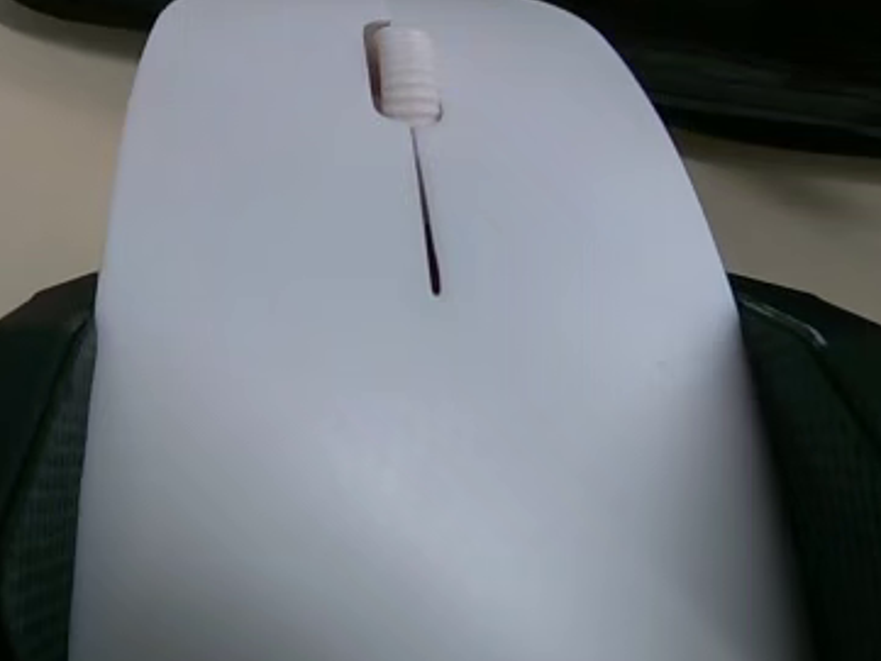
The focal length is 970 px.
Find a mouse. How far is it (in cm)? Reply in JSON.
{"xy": [433, 520], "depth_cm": 7.0}
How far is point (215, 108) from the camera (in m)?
0.098
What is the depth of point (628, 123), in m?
0.100
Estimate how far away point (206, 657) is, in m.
0.067
